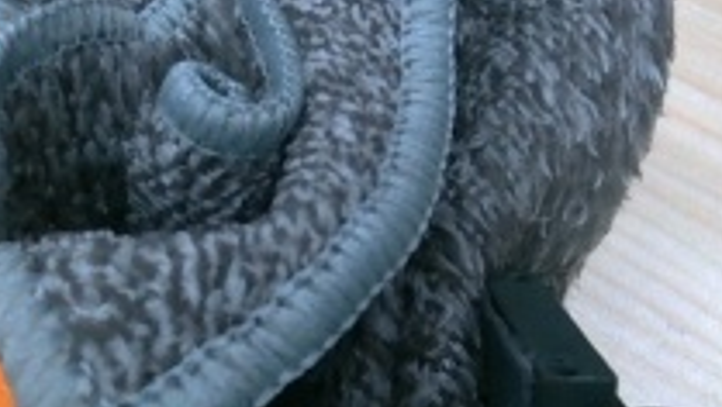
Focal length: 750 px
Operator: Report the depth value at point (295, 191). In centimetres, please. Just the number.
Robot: 7.9
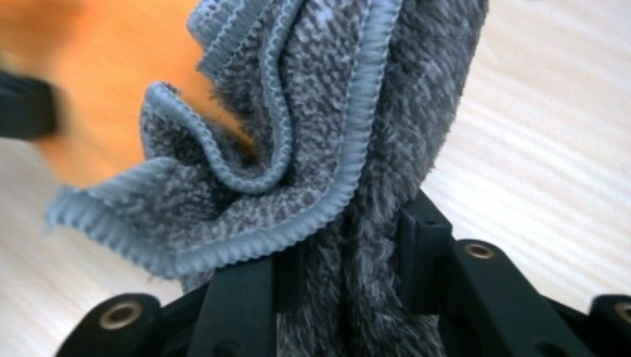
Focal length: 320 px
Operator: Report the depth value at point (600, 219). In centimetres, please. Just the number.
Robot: 18.5
